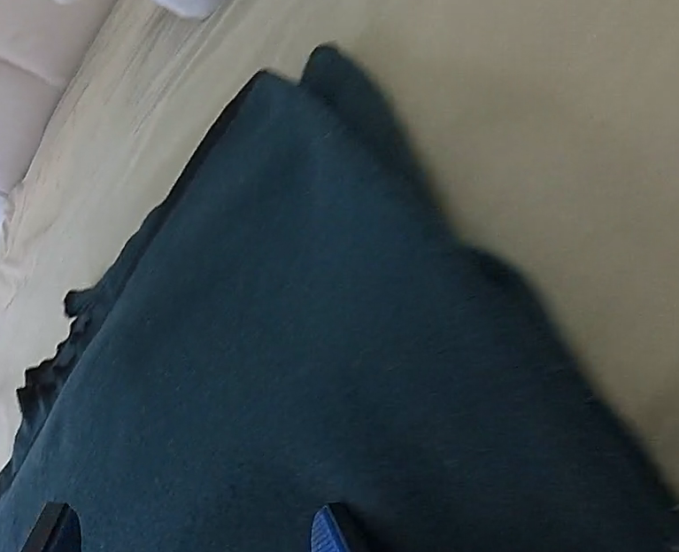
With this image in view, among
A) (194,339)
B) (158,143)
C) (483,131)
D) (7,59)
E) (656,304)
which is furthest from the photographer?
(7,59)

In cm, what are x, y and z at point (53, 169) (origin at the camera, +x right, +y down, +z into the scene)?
(-56.3, -23.8, 99.7)

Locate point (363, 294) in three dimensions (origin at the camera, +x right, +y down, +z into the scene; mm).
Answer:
(7, 5, 155)

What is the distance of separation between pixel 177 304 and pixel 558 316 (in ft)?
0.53

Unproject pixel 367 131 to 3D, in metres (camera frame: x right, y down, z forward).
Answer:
(0.012, -0.054, 0.200)

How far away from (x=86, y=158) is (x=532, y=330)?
0.74m

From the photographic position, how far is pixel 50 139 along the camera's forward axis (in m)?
1.38

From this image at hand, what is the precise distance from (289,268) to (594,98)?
0.11m

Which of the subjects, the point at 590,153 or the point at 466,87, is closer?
the point at 590,153

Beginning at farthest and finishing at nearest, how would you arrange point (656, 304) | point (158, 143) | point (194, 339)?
point (158, 143) > point (194, 339) > point (656, 304)

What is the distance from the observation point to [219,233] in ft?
0.75

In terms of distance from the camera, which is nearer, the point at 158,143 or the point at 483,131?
the point at 483,131

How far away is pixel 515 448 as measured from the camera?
108 mm

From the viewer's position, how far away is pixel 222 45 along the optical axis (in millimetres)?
382

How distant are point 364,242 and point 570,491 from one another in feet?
0.31

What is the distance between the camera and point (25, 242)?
0.91 meters

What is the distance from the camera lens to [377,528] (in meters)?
0.12

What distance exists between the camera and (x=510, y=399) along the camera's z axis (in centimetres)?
11.4

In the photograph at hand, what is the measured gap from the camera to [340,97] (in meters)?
0.22

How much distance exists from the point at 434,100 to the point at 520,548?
0.14m

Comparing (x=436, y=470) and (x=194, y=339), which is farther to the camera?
(x=194, y=339)

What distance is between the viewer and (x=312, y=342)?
16.1 centimetres
